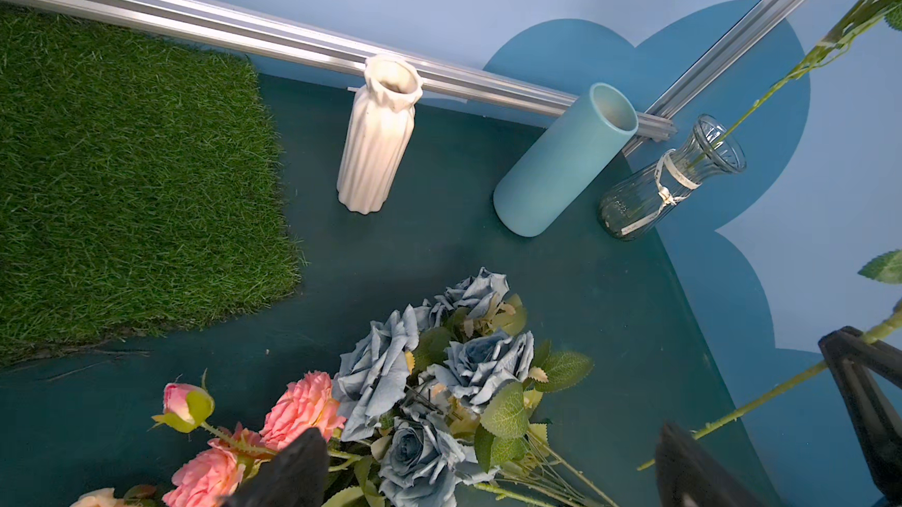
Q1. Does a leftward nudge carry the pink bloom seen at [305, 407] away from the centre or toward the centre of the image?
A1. away from the centre

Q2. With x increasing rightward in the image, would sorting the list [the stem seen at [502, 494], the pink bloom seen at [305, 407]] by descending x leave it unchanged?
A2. yes

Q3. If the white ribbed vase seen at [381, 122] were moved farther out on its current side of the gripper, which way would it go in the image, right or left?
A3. left

